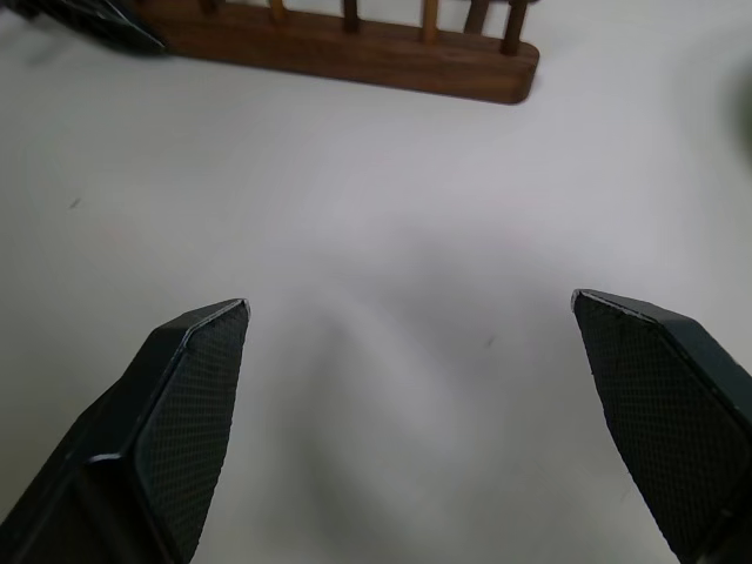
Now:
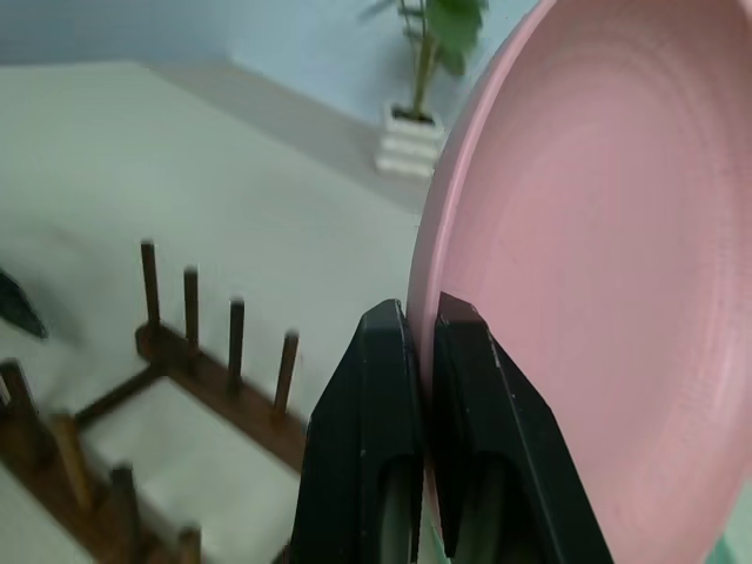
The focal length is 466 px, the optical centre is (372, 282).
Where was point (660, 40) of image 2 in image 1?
out of view
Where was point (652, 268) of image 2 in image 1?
out of view
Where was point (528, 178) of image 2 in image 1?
out of view
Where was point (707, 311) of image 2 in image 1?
out of view
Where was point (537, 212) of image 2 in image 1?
out of view
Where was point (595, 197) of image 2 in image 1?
out of view
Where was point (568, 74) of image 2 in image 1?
out of view
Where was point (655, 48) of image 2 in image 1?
out of view
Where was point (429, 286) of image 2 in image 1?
moved
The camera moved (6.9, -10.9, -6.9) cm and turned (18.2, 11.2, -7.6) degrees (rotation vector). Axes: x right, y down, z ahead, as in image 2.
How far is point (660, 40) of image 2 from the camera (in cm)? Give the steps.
Same point in image 1: out of view, so can't triangulate
Depth by eye ≈ 13.7 cm
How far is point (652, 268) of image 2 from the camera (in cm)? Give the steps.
Same point in image 1: out of view, so can't triangulate
Depth by eye ≈ 16.4 cm
